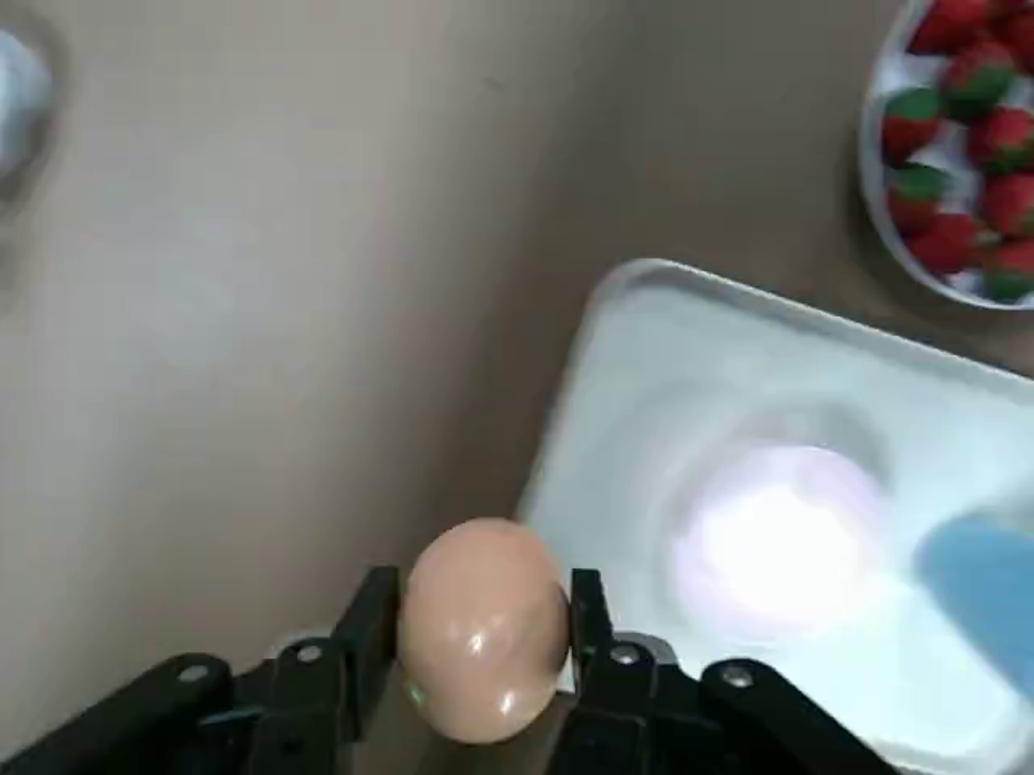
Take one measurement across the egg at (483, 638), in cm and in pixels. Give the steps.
True span ≈ 4.6 cm
Edges: (483, 519), (483, 743)
Span in pixels = 743 − 519 = 224 px
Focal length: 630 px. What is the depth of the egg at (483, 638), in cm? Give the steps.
Distance = focal length × true span / span in pixels = 630 × 4.6 / 224 = 12.9 cm
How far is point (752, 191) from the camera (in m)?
0.33
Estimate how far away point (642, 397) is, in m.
0.36
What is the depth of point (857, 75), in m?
0.32
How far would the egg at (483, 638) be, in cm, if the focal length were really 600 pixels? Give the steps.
Distance = focal length × true span / span in pixels = 600 × 4.6 / 224 = 12.3 cm
